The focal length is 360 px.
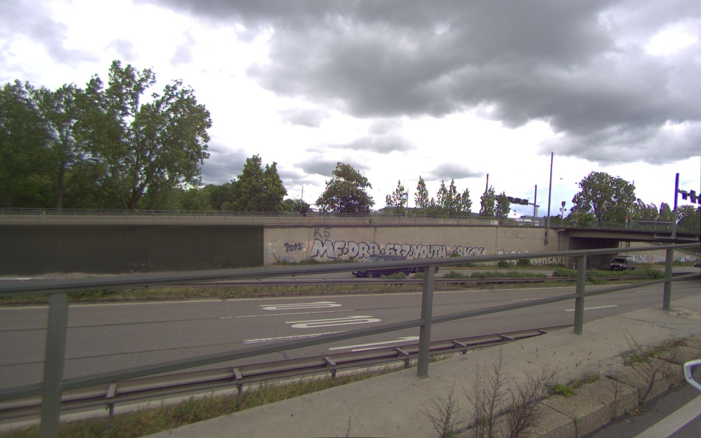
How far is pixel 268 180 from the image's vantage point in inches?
1674

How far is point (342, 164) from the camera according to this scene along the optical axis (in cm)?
4975

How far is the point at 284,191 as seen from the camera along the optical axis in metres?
44.0

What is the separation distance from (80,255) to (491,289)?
30.7 metres

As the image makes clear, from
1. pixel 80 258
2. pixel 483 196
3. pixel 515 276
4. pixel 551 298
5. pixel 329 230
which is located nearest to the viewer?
pixel 551 298

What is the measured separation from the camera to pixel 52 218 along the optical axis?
102 feet

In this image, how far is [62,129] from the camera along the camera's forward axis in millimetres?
33289

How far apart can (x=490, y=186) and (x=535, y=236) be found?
1400 centimetres

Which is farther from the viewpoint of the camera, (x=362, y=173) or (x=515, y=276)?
(x=362, y=173)

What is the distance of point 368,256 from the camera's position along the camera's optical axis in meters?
40.5

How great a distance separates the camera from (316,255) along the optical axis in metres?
37.0

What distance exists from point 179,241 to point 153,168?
47.9 ft

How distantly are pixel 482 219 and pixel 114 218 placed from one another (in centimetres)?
5224

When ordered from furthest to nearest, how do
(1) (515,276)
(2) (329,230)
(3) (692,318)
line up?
(2) (329,230)
(1) (515,276)
(3) (692,318)

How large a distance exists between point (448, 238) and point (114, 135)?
128 feet

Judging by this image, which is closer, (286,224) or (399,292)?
(399,292)

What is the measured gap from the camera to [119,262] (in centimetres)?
2676

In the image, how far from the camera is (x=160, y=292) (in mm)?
16493

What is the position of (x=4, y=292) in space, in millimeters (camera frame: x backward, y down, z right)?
(-13846, 2618, -13429)

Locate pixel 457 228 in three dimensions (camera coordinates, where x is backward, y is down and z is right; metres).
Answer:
(-48.31, 0.93, 14.06)

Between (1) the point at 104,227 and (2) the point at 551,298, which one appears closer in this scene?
(2) the point at 551,298

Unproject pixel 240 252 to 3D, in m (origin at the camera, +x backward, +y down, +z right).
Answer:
(-33.07, 2.76, -10.34)

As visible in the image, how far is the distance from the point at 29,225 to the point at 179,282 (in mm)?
16913
